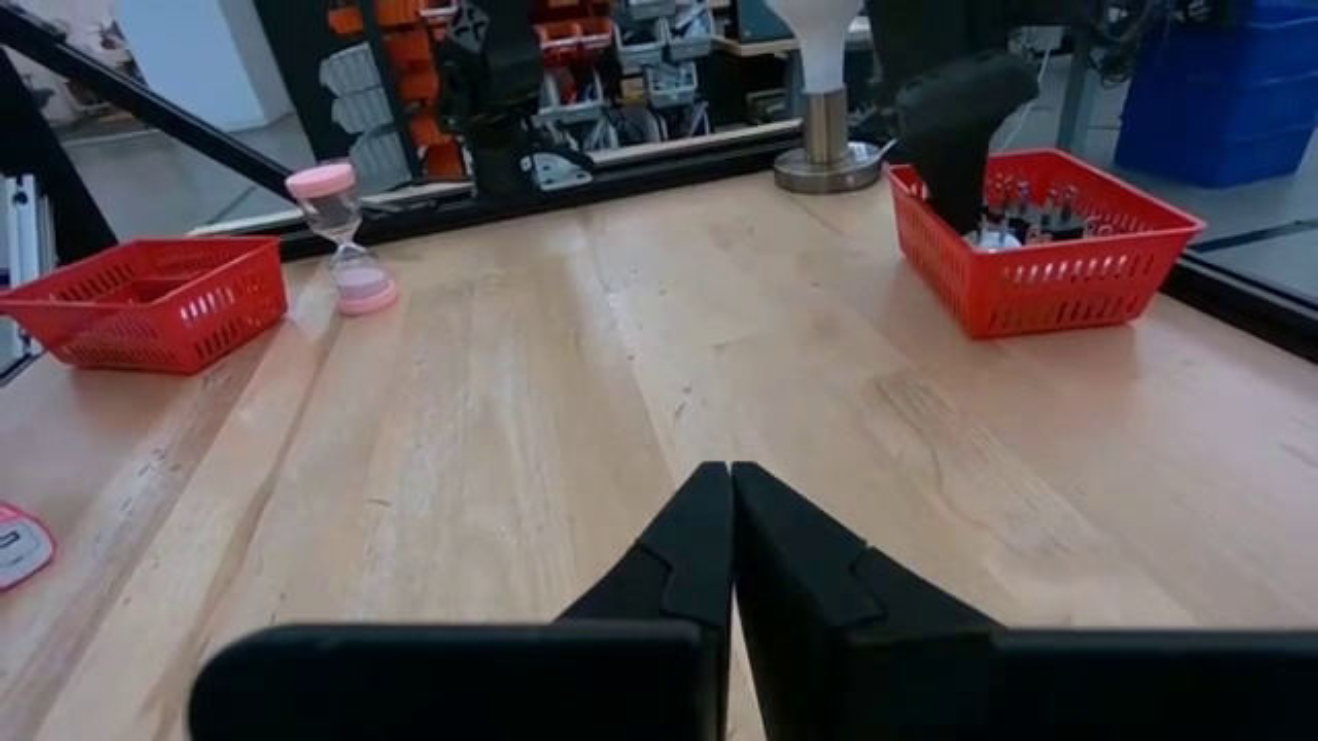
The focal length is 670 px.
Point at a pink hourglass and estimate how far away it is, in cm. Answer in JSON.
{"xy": [322, 186], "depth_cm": 44.3}
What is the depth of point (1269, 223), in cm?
218.1
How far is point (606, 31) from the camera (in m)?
1.975
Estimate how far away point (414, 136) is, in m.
2.369
